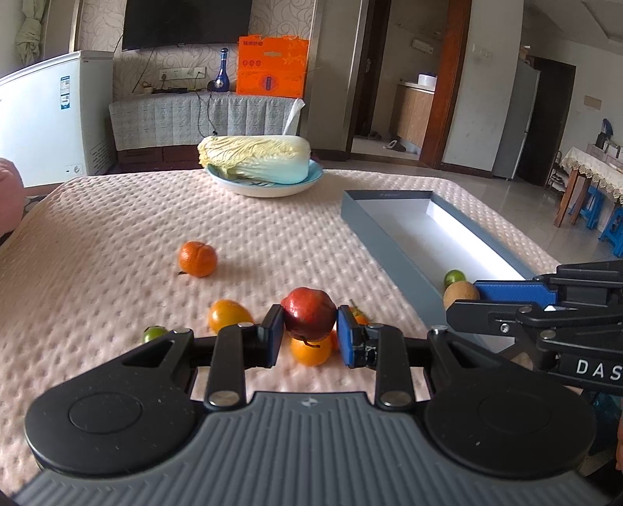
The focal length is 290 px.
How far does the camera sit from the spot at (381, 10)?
About 2.60m.
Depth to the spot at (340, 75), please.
I'd say 1.95m.
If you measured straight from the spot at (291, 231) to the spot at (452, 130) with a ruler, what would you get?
Around 2.72m.
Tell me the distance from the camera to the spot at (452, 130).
It's roughly 2.44m from the lens.
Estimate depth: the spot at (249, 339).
Close to 0.11m.
